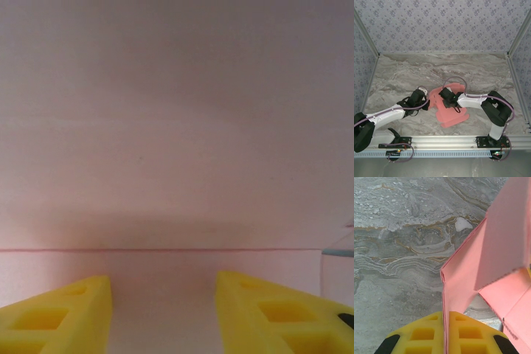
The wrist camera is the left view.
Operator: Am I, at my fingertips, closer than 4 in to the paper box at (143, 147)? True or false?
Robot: True.
